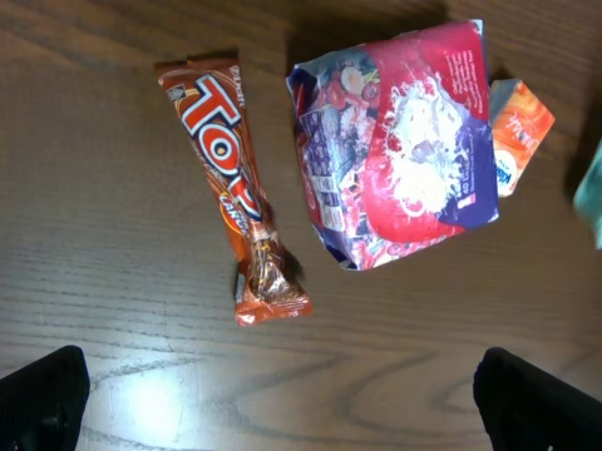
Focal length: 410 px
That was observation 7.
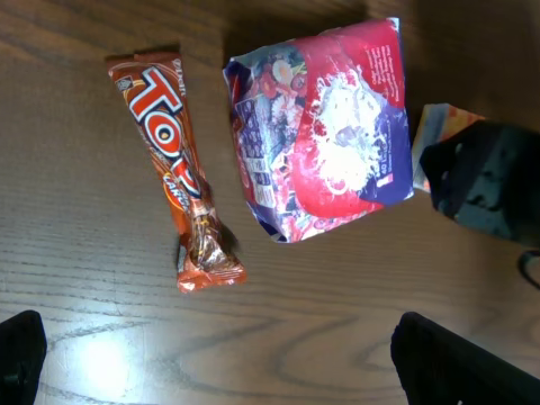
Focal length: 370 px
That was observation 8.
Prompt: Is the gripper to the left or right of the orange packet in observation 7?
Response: Right

